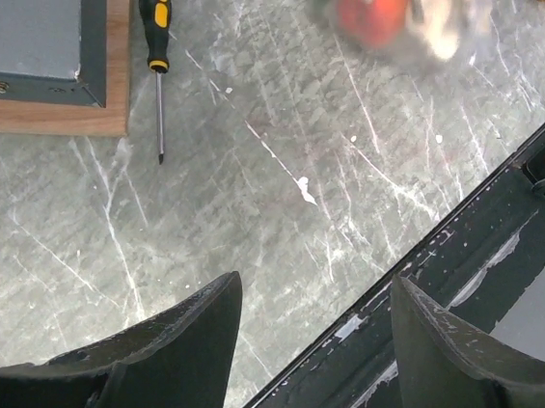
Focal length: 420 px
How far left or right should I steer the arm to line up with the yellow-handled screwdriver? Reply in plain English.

Something like 17 cm to the left.

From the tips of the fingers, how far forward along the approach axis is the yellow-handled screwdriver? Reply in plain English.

33 cm or so.

